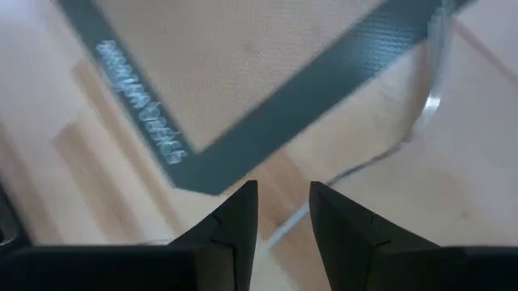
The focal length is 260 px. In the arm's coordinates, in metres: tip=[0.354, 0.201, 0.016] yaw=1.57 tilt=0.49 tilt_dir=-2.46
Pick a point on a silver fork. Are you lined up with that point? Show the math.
Silver fork: pixel (431, 89)
Spot straight below the gripper: (294, 184)
Gap right in the picture ≈ 0.060 m
Gap up in the picture ≈ 0.044 m
Picture right, in the arm's axes = (cos(yaw), sin(yaw)) = (cos(1.57), sin(1.57)) = (0.001, 1.000)
Picture up, in the arm's axes = (-sin(yaw), cos(yaw)) = (-1.000, 0.001)
Move = gap right × picture right + gap up × picture up = 0.060 × (0.001, 1.000) + 0.044 × (-1.000, 0.001) = (-0.044, 0.060) m
Goal = tip + move = (0.354, 0.201) + (-0.044, 0.060) = (0.310, 0.261) m
Distance to move = √((-0.044)² + 0.060²) = 0.074 m
Lined up (within 0.02 m)? 0.074 ≥ 0.02, so no
